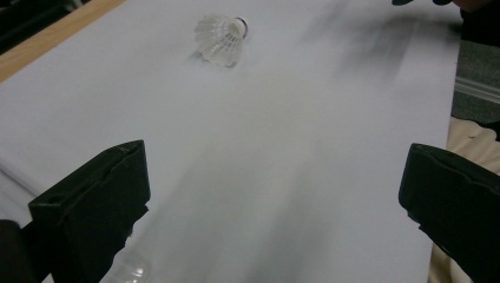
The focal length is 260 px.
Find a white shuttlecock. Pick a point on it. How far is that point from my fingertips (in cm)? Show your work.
Where the fingertips would meet: pixel (271, 158), depth ≈ 11.4 cm
White shuttlecock: pixel (221, 31), depth ≈ 32.6 cm
Forward = object depth - fingertip depth = 32.6 - 11.4 = 21.2 cm
Right of the fingertips ≈ -4.7 cm
Down from the fingertips ≈ -14.9 cm
Total distance = √(forward² + right² + down²) = √(21.2² + (-4.7)² + (-14.9)²) = 26.3 cm
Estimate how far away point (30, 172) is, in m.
0.24
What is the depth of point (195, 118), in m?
0.28
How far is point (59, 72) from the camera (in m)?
0.32
